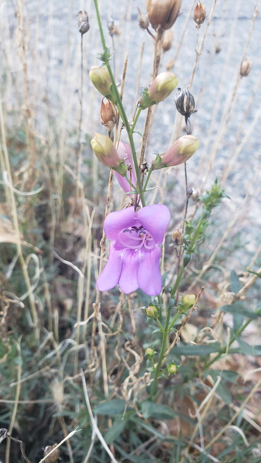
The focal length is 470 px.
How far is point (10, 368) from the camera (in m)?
0.253
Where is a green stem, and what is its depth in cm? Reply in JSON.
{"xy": [165, 334], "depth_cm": 18.1}
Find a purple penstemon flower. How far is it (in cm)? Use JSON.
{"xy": [134, 249], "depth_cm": 18.5}
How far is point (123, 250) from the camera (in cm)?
18.4
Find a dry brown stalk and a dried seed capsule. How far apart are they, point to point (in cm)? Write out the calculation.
Dry brown stalk: at (182, 326), depth ≈ 17.7 cm
Dried seed capsule: at (108, 114), depth ≈ 17.2 cm
Gap across the image ≈ 8.4 cm
Depth gap = 17.7 - 17.2 = 0.5 cm
Distance = √(gap across the image² + depth gap²) = √(8.4² + 0.5²) = 8.4 cm
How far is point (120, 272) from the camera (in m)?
0.177
